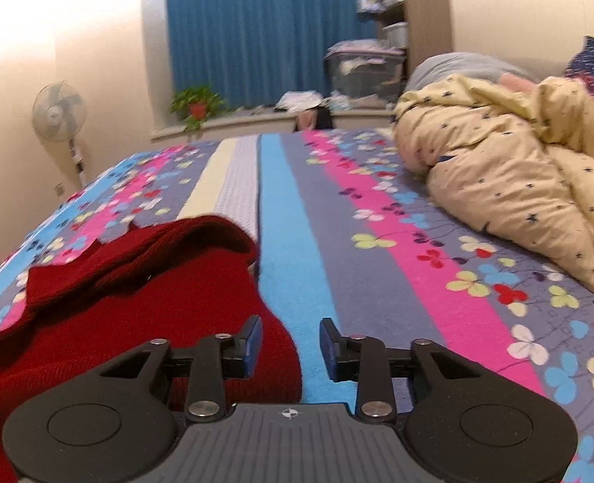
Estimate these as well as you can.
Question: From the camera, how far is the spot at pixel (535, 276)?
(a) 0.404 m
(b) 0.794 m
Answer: a

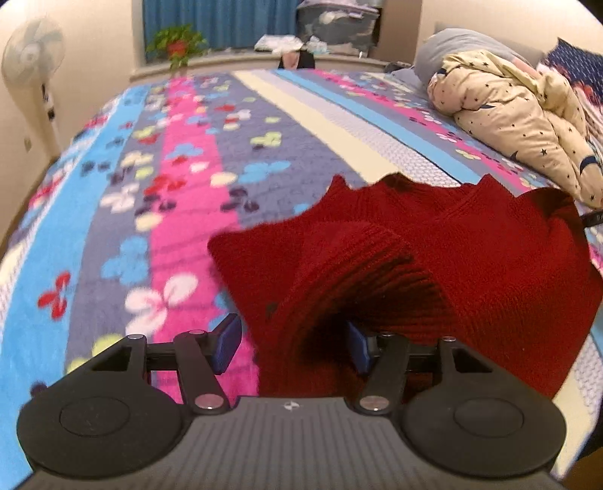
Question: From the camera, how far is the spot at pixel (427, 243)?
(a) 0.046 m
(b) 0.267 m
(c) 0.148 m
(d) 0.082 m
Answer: b

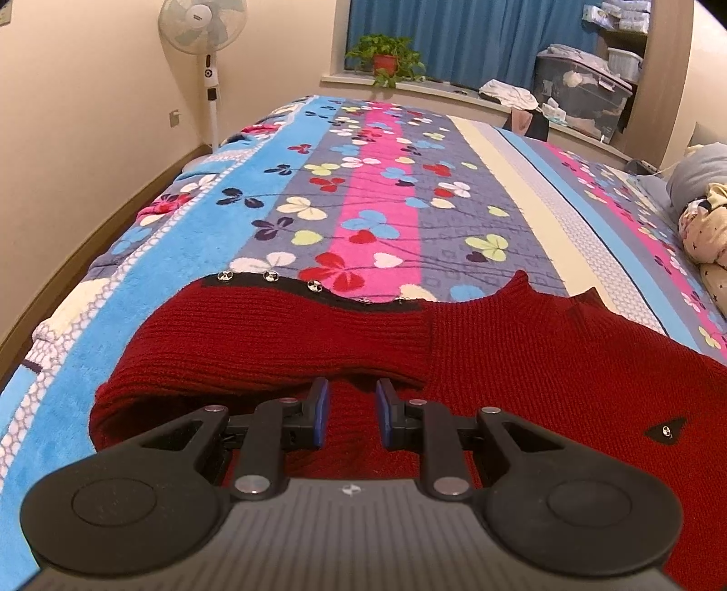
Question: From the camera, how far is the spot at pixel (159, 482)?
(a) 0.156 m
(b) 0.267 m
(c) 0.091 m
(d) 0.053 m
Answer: d

